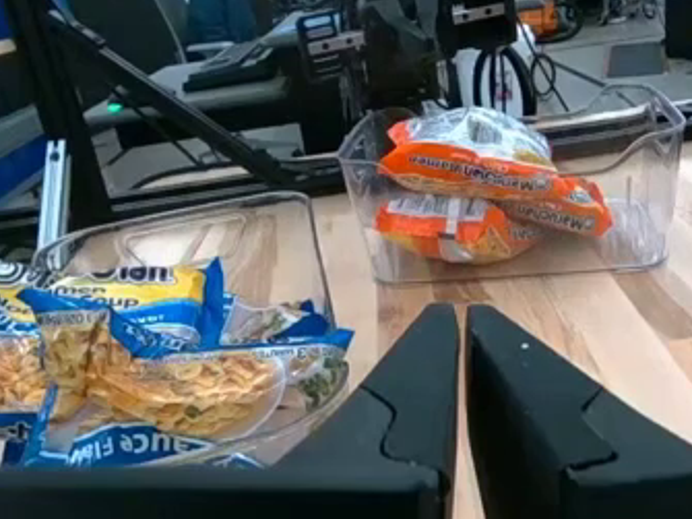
Determine whether point (403, 412) is positioned at a distance of less than 10 cm from the camera. Yes or no?
yes

Could you work out the distance between point (238, 251) and point (507, 259)?
27.0 cm

For this image, is the camera closer to point (238, 251) or not, when compared with point (253, 501)? Yes or no?
no

What depth does the camera see point (205, 315) at?
35.4 cm

Compute the norm of the vector from point (27, 449) to point (403, 412).
23.1 cm

depth from camera for point (255, 230)
70.5 cm

What's the depth of point (507, 259) in this frame?
52.4 cm

